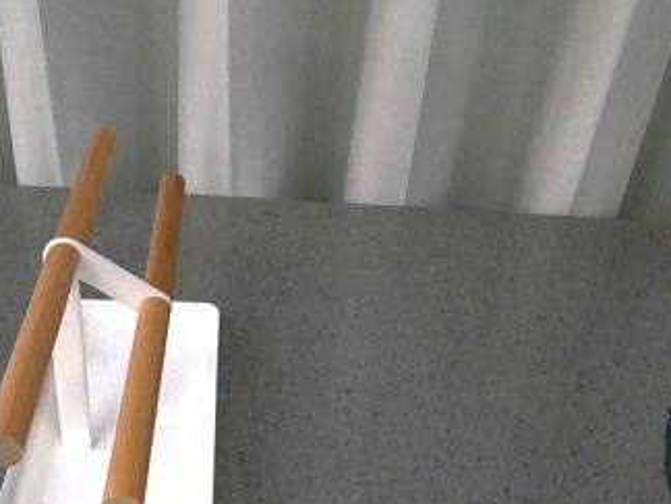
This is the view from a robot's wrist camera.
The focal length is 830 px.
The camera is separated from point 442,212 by 28 in.
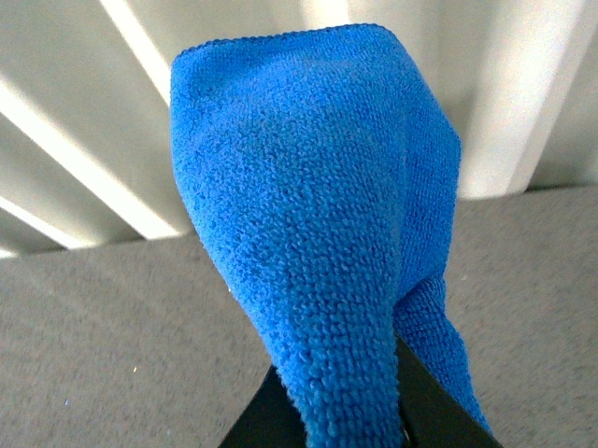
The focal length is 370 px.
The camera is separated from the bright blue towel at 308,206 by 3 in.
